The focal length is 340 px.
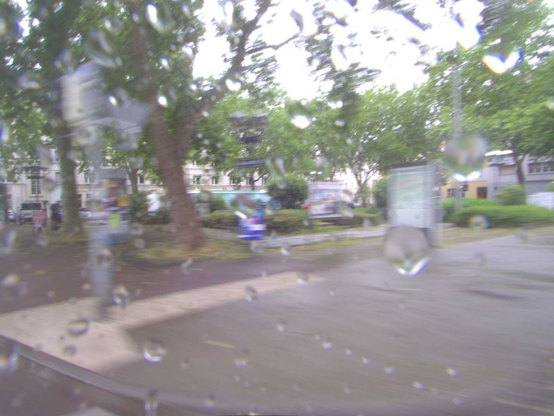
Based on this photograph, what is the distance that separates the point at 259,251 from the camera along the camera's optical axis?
963 cm

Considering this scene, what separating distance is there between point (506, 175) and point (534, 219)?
168 ft

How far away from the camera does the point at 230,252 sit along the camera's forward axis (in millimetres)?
9764

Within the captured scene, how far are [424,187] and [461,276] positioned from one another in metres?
3.87

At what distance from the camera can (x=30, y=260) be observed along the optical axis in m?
9.19

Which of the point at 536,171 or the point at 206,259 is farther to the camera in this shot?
the point at 536,171

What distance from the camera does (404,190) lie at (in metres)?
10.4

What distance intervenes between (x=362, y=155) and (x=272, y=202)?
32.4 meters

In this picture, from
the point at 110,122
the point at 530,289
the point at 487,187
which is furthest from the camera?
the point at 487,187

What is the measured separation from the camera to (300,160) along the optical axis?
133ft

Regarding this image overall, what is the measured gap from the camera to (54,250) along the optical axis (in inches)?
439

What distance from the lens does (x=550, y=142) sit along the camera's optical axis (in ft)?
115

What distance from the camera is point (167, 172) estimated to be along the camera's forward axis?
33.1ft

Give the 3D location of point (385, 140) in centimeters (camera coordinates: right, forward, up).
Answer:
(1534, 4962, 920)

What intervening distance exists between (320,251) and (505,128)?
1472 inches

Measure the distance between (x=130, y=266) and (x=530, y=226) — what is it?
1624 centimetres

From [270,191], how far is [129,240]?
18052mm

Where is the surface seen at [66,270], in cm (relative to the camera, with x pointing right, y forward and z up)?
(-501, 776, -142)

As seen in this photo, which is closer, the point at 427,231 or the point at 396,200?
the point at 427,231

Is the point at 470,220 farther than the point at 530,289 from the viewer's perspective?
Yes

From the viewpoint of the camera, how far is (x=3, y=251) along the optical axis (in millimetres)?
11230

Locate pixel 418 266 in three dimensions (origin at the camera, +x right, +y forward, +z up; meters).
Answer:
(2.99, 7.41, -1.20)

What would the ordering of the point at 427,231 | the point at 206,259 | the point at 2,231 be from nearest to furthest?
the point at 206,259 → the point at 427,231 → the point at 2,231
